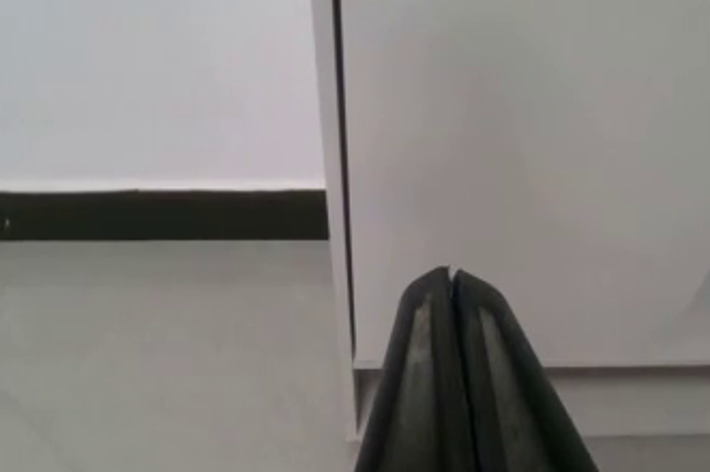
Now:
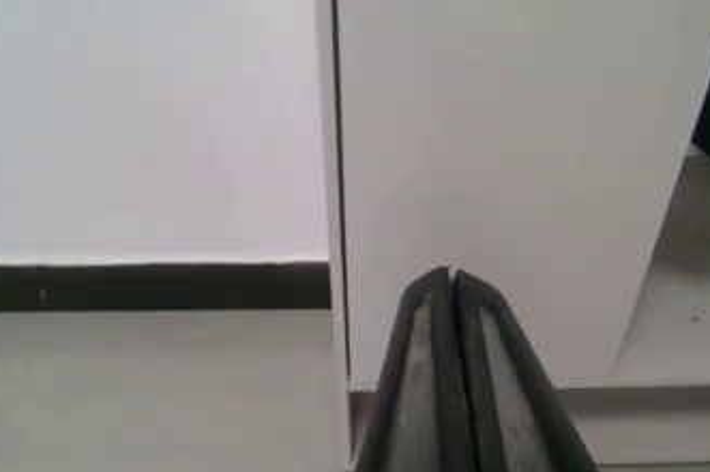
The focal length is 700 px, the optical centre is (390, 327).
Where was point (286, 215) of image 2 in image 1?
[285, 144]
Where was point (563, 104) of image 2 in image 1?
[647, 46]
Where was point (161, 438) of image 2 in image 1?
[146, 396]
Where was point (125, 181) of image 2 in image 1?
[89, 96]
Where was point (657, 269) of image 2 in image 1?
out of view
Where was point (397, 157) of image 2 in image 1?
[420, 114]
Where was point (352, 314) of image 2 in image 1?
[357, 289]
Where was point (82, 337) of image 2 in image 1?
[55, 274]
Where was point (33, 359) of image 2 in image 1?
[0, 299]
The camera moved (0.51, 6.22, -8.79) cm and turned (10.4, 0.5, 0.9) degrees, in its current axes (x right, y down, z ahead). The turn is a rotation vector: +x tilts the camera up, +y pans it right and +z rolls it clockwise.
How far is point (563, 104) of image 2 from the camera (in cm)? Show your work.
Same point in image 1: (647, 46)
Lens distortion: small
Corrected for the turn = (647, 46) rotated by (-10.4, -0.5, -0.9) degrees = (623, 182)
Parallax in y = 182 - 104 = 78 px
Pixels from centre = 182 - 327 = -145 px
Depth = (focal length · move down - pixels from centre · move ahead) / parallax = (700 · 6.22 - (-145) · (-8.79)) / 78 = (4354 - 1274.55) / 78 = 3079.45 / 78 = 39.5 cm
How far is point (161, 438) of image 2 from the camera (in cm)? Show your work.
Same point in image 1: (146, 396)
Lens distortion: small
Corrected for the turn = (146, 396) rotated by (-10.4, -0.5, -0.9) degrees = (132, 533)
Parallax in y = 533 - 438 = 95 px
Pixels from centre = 533 - 327 = 206 px
Depth = (focal length · move down - pixels from centre · move ahead) / parallax = (700 · 6.22 - 206 · (-8.79)) / 95 = (4354 - (-1810.74)) / 95 = 6164.74 / 95 = 64.9 cm
